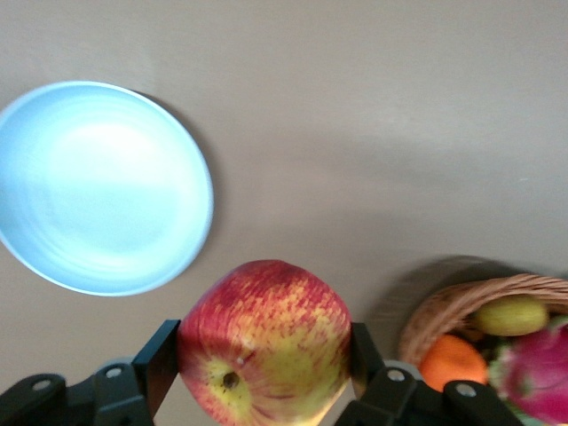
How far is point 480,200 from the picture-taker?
0.380 meters

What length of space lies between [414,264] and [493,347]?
0.125m

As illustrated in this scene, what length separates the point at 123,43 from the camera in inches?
11.90

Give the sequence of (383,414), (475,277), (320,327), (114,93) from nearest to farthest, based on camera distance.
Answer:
(383,414)
(320,327)
(114,93)
(475,277)

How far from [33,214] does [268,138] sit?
23.5cm

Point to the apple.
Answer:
(264, 342)

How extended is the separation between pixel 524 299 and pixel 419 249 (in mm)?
114

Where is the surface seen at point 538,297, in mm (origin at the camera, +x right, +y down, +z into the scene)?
(266, 86, 361)

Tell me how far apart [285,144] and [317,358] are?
0.830 feet

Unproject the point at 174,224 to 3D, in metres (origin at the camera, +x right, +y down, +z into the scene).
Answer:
(-0.112, 0.007, 0.342)

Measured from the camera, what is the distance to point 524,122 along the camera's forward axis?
361 mm

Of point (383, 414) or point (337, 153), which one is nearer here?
point (383, 414)

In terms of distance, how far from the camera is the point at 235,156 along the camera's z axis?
33.9 cm

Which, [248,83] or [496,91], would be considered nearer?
[248,83]

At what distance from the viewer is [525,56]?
342 millimetres

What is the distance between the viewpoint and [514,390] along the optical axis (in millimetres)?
353

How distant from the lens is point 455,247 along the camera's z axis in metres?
0.393

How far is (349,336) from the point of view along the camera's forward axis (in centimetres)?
13.7
